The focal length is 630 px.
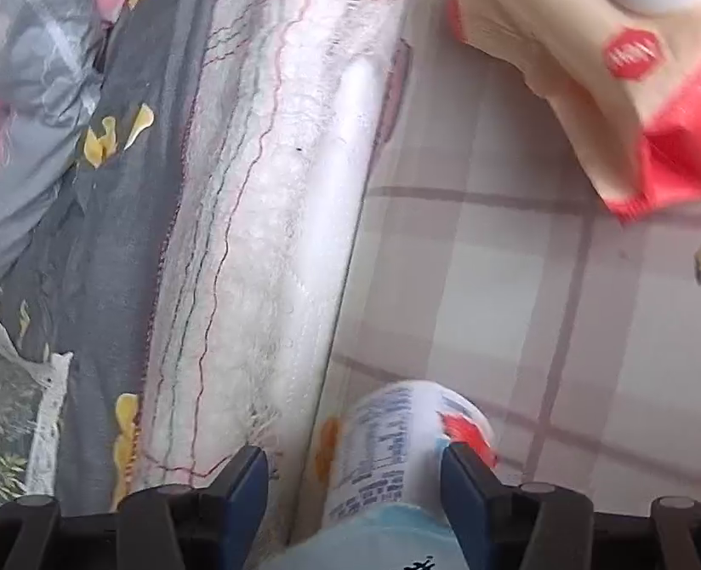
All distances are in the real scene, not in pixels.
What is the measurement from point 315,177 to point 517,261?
3.76 inches

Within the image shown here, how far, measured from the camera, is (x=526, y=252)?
0.699ft

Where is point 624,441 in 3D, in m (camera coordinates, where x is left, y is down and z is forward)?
(-0.082, 0.046, 0.174)

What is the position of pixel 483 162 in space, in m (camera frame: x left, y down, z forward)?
(-0.049, -0.046, 0.231)

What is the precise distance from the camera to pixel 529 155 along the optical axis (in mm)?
217

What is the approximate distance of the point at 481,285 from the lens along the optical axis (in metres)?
0.22

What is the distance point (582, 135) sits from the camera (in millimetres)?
170

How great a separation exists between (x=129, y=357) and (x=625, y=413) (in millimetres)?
272

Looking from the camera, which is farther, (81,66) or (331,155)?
(81,66)

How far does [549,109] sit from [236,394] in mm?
161

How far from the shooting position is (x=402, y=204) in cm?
25.8

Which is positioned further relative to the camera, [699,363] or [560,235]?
[560,235]

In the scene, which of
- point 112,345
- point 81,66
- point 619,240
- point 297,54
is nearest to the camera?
point 619,240

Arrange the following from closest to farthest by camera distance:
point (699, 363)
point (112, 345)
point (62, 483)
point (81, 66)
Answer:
1. point (699, 363)
2. point (112, 345)
3. point (62, 483)
4. point (81, 66)

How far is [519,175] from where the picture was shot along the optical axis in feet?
0.72

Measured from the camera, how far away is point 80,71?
631mm

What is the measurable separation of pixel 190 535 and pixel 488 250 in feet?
0.52

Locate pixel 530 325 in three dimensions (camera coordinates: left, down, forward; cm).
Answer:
(-6.0, 1.3, 20.7)

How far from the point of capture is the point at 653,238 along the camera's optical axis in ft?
0.59

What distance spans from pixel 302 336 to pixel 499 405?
0.301 ft

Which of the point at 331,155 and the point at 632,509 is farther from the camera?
the point at 331,155

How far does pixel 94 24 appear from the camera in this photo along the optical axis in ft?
2.07

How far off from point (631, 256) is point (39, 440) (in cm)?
45.8
